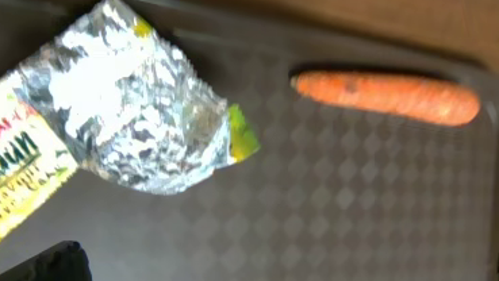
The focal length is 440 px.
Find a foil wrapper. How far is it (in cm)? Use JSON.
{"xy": [115, 91], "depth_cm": 18.8}
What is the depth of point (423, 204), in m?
0.309
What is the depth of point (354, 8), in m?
0.287
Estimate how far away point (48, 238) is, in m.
0.202
